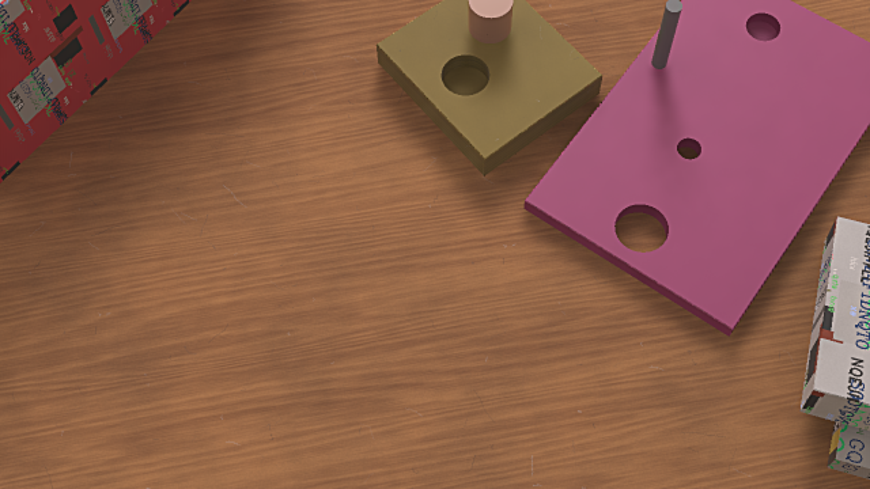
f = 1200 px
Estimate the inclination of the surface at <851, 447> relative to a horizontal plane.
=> 0 degrees
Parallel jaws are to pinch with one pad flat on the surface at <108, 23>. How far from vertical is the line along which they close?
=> 90 degrees
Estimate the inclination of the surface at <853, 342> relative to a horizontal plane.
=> 10 degrees
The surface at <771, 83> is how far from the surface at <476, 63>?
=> 6 inches
